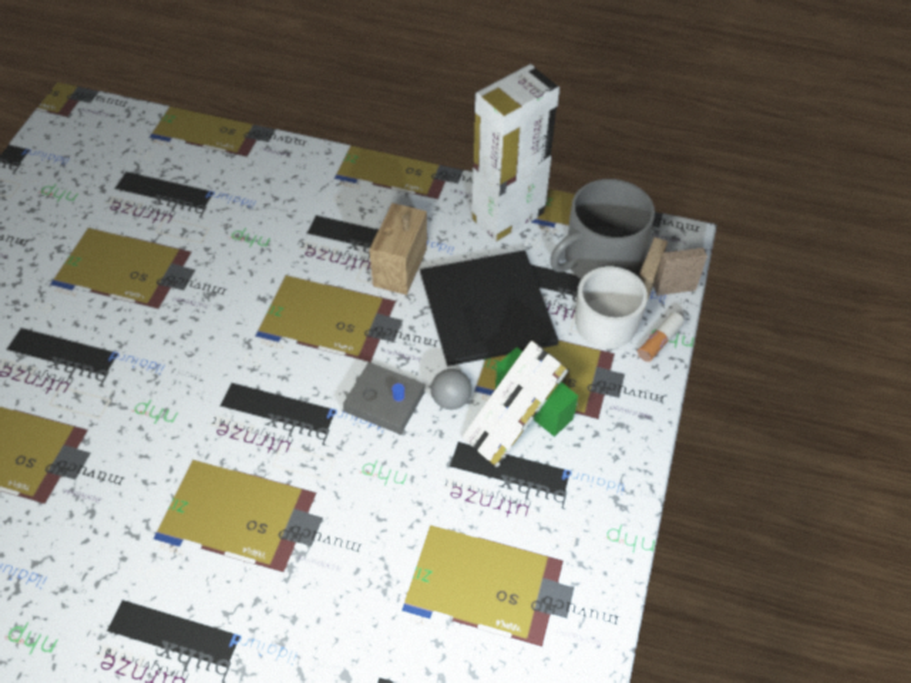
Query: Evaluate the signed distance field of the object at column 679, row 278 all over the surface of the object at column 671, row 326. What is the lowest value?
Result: 1.3 inches.
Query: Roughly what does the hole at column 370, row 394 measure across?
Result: 0.6 inches.
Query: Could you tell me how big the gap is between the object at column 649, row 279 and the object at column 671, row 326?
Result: 1.3 inches.
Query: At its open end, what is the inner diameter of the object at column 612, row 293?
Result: 2.5 inches.
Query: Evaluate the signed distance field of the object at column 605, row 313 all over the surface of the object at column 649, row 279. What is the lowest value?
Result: 0.6 inches.
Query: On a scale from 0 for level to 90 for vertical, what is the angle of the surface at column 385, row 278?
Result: 90 deg.
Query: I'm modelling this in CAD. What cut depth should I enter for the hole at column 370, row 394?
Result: 0.2 inches.
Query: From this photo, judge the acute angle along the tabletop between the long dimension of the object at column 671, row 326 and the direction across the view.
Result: 50 deg.
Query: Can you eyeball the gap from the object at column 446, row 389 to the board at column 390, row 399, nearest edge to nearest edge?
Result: 0.3 inches.
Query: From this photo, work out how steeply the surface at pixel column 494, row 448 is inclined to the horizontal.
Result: 36 deg.
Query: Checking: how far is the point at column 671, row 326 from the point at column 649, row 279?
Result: 2.2 inches.
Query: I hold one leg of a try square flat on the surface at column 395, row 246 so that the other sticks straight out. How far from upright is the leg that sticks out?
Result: 1 deg.
